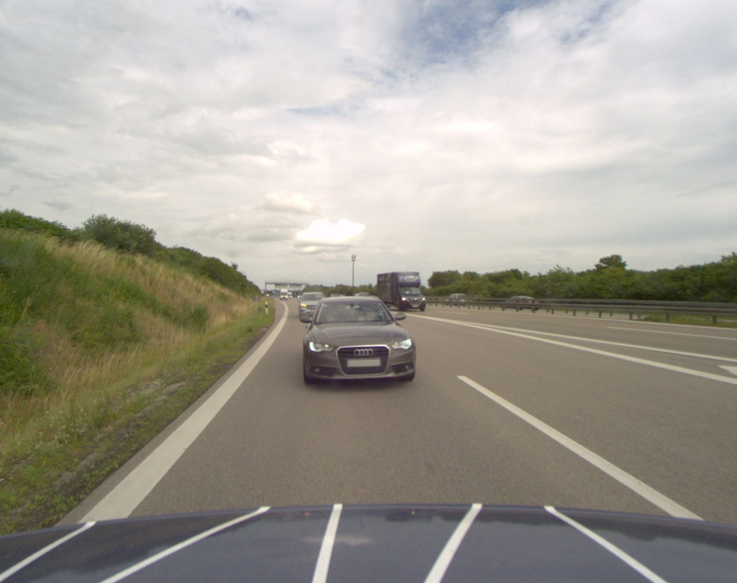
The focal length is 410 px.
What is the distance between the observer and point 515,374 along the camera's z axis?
8217 mm

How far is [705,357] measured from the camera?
9888mm

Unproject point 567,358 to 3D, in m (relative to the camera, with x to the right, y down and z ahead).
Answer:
(4.58, 1.57, 9.99)

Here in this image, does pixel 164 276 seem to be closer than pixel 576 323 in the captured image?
No

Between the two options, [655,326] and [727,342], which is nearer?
[727,342]

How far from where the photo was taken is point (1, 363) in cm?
708

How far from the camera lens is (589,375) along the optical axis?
26.6 feet

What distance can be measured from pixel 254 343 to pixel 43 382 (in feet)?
23.1

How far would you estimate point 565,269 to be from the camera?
79.6m

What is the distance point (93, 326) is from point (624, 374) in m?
14.1

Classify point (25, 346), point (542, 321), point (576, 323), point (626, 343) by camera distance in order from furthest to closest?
point (542, 321)
point (576, 323)
point (626, 343)
point (25, 346)

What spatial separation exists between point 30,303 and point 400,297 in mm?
28269

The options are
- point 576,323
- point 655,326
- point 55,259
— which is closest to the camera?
point 55,259

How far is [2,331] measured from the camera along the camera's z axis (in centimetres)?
804

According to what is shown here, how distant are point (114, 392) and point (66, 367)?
279cm

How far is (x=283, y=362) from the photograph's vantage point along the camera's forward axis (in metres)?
9.87

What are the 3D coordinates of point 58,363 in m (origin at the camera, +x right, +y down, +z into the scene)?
(-7.15, 1.64, 8.90)

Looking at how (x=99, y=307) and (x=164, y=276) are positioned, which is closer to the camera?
(x=99, y=307)

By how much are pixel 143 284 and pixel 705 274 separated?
1805 inches

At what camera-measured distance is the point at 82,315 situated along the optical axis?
477 inches

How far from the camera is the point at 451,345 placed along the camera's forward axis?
41.5ft

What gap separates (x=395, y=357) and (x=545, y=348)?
6899mm

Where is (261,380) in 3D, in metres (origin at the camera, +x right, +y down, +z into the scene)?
(-2.12, 1.73, 7.83)
